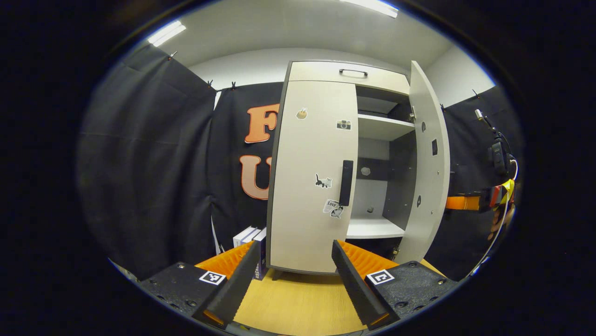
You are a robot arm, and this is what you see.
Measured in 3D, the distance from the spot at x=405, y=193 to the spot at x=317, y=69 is 68 cm.
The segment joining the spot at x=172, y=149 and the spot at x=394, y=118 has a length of 123 cm.
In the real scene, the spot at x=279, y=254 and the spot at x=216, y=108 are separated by 118 cm, point to point.
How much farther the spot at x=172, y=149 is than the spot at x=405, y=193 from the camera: 16 cm.
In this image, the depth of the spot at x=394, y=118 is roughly 58 cm.
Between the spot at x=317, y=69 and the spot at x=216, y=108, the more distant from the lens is the spot at x=216, y=108.
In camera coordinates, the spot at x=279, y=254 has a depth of 48 cm.
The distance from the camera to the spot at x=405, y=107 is 46 cm.
